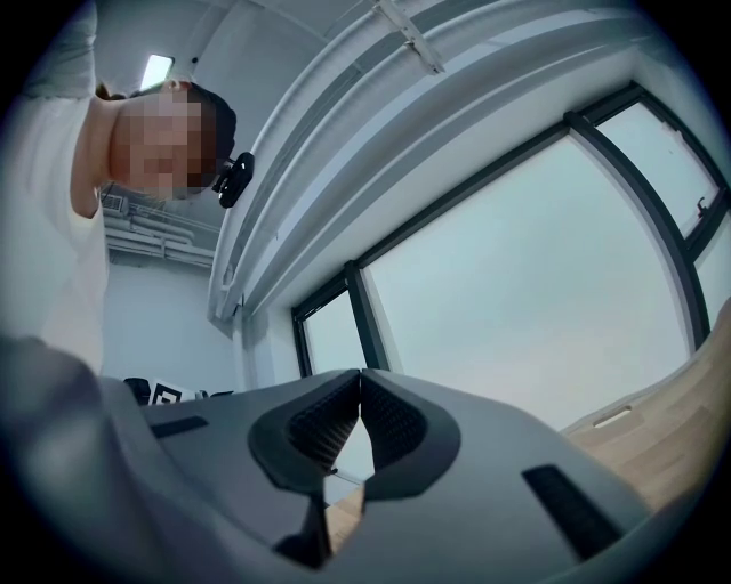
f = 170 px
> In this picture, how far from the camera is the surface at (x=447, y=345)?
80.3 centimeters
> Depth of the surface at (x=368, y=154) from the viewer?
74.5 centimeters
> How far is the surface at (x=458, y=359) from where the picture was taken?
75.3 centimeters
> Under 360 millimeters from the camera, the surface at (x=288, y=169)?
no
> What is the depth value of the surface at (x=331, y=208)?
100.2 centimeters
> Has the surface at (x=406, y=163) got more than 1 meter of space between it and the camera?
no
